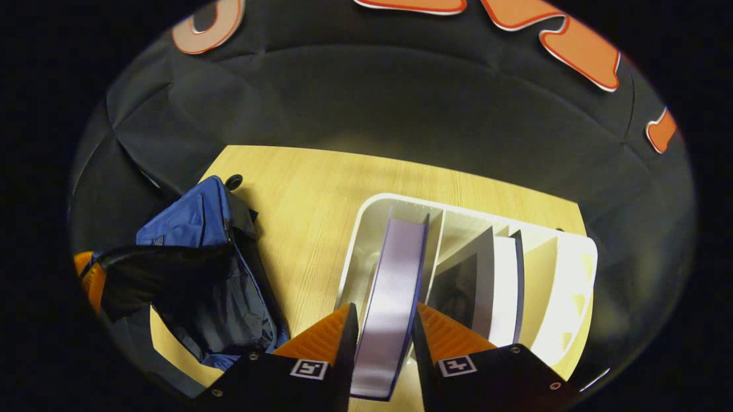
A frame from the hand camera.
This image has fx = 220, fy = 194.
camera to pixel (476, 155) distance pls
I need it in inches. 15 inches.
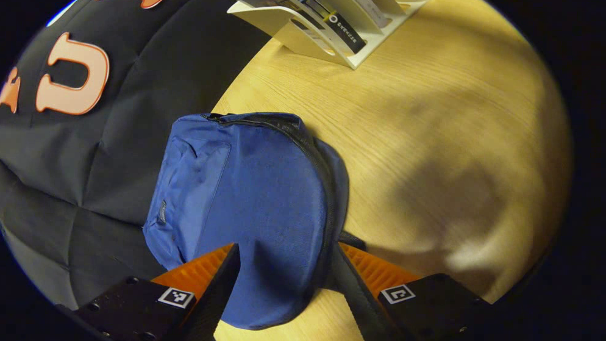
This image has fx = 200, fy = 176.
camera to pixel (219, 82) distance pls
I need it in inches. 21 inches.
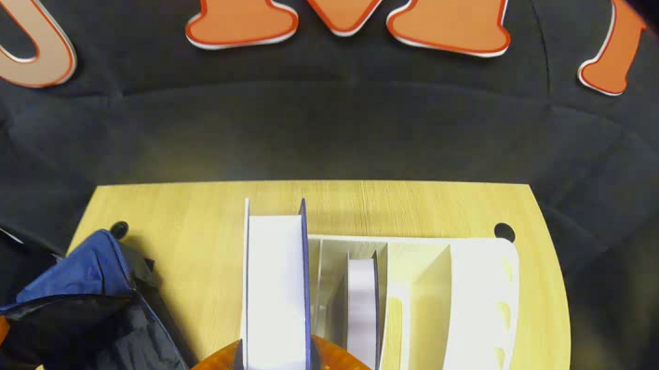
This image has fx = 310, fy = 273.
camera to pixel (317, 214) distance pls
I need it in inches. 23 inches.
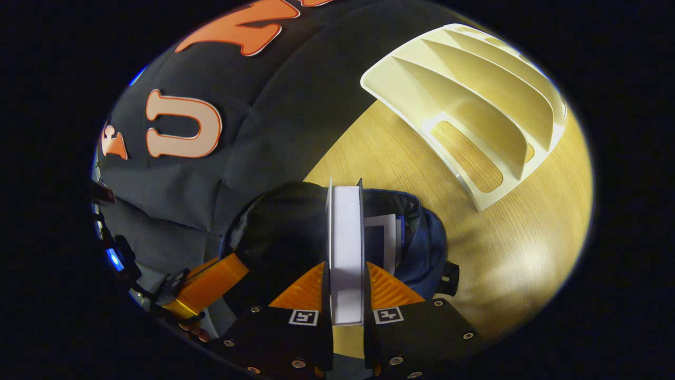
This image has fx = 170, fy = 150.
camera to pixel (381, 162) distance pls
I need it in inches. 15 inches.
